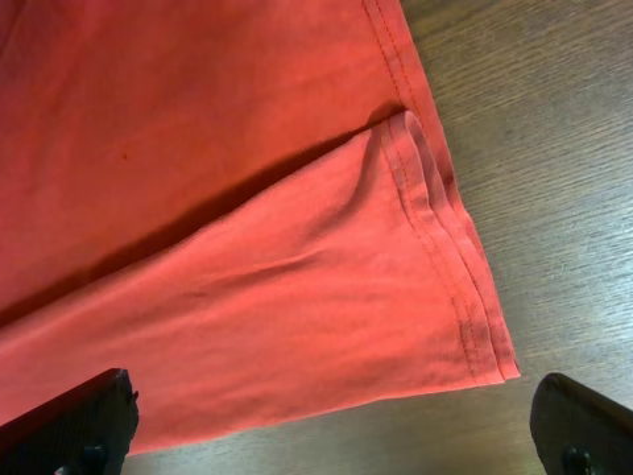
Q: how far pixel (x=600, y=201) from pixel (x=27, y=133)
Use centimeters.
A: 32.1 cm.
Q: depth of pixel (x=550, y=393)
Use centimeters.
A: 8.7 cm.
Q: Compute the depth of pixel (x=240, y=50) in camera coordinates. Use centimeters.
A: 21.7 cm.
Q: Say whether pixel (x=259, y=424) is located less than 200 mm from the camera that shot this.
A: No.
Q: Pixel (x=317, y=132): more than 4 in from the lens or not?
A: Yes.
